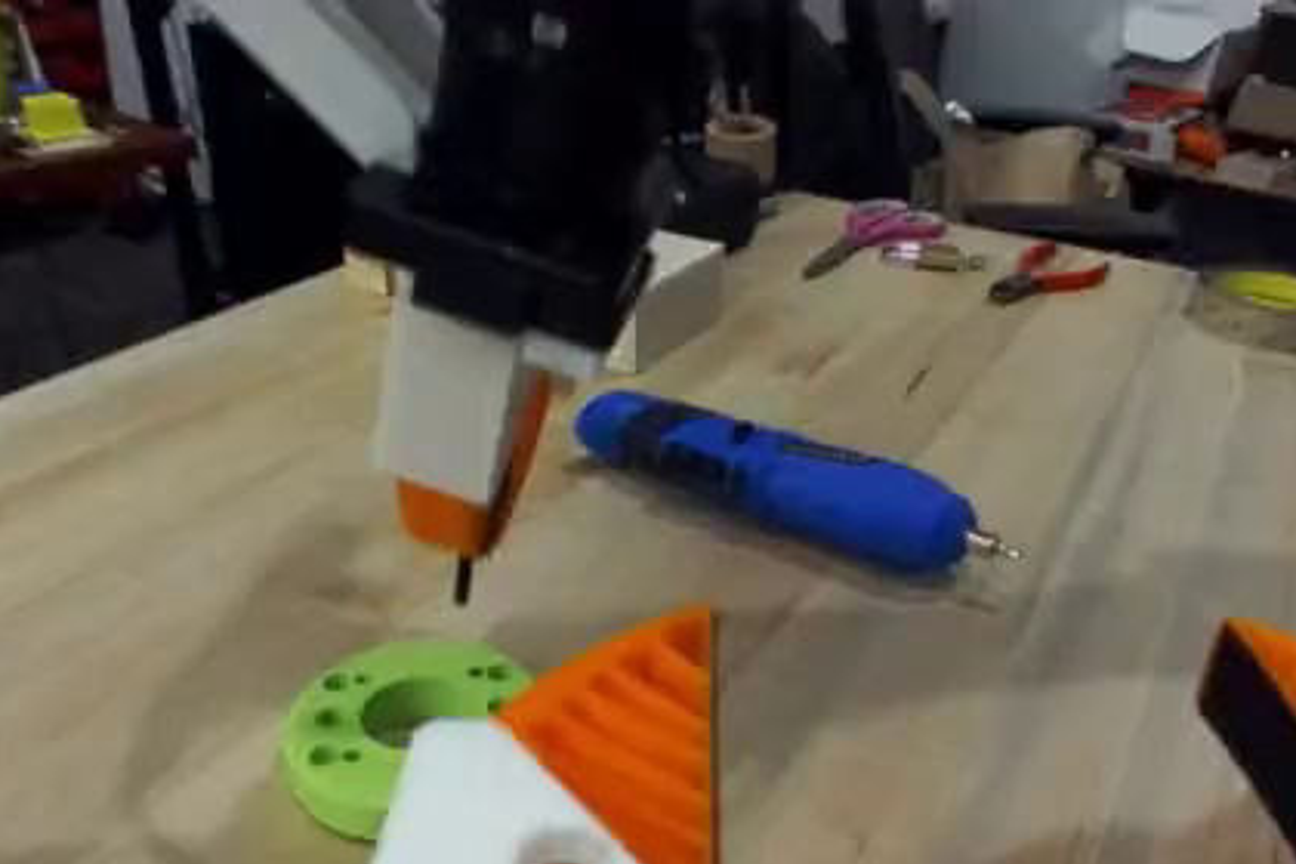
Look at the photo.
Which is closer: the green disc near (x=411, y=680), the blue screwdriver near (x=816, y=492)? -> The green disc is closest.
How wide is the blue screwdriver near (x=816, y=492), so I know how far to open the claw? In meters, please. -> Looks like 0.043 m.
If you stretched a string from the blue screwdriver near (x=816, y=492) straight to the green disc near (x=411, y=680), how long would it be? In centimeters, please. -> roughly 20.1 cm
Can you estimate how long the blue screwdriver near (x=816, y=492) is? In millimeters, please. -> 226 mm.
